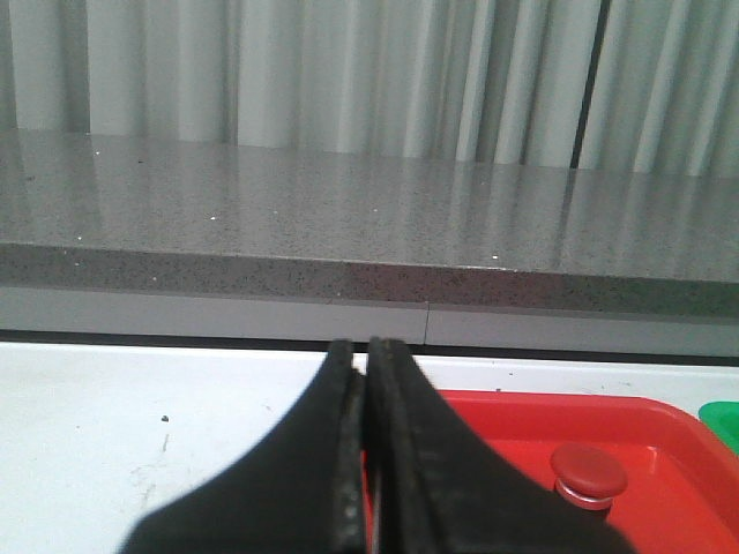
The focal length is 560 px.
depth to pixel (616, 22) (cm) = 96.7
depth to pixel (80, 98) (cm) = 103.8
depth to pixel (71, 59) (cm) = 101.5
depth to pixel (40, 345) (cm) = 52.7
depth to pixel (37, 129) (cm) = 103.7
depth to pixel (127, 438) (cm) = 41.0
